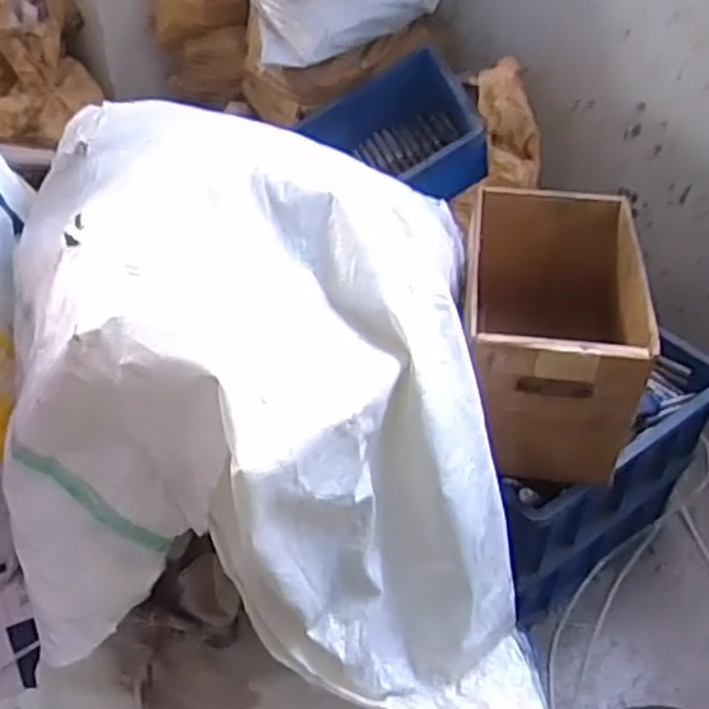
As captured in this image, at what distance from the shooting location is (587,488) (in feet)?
3.051

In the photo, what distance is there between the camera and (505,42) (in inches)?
61.07

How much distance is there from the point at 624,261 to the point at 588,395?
0.773ft

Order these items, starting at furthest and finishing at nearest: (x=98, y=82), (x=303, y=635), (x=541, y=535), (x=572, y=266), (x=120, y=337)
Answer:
(x=98, y=82)
(x=572, y=266)
(x=541, y=535)
(x=303, y=635)
(x=120, y=337)

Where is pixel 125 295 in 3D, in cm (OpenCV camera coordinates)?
(-19.9, -5.0, 69.1)

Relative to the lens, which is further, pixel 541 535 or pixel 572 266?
pixel 572 266

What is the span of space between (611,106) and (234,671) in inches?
45.70

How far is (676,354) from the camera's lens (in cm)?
113.6

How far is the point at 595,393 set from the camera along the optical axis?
814 mm

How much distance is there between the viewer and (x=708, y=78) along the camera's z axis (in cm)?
129.7

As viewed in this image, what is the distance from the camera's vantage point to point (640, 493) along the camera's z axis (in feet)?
3.606

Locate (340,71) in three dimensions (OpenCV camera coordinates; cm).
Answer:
(-2.6, -52.5, 150.4)

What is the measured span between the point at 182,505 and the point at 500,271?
561 mm

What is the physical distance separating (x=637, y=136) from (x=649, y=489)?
2.209 ft

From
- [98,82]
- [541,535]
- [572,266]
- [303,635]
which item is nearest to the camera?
[303,635]

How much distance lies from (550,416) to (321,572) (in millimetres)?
321

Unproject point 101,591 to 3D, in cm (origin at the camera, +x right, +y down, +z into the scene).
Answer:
(-24.1, 22.6, 73.9)

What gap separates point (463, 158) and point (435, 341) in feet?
2.127

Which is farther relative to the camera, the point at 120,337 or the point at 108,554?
the point at 108,554

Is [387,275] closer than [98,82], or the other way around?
[387,275]

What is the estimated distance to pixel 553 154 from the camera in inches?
62.55

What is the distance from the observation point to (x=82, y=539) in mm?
742

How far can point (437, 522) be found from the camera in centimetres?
72.8
